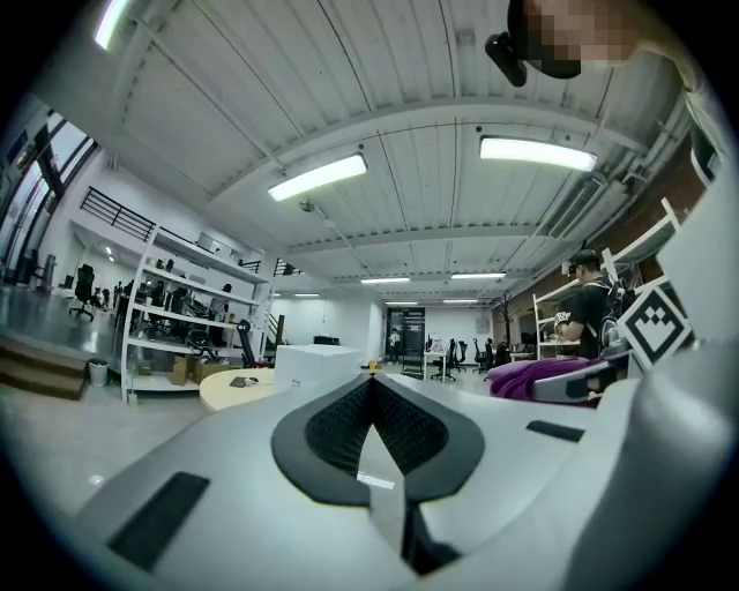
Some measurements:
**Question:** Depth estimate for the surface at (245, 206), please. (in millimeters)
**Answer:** Roughly 2405 millimeters

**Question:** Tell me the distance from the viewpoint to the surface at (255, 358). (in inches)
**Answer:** Roughly 105.5 inches

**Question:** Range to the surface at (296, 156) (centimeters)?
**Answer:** Roughly 142.0 centimeters

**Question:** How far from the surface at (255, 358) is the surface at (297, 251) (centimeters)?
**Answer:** Roughly 235.6 centimeters

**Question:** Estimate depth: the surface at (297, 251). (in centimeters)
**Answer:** Roughly 366.8 centimeters

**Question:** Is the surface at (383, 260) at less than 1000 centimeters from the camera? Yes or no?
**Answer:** Yes

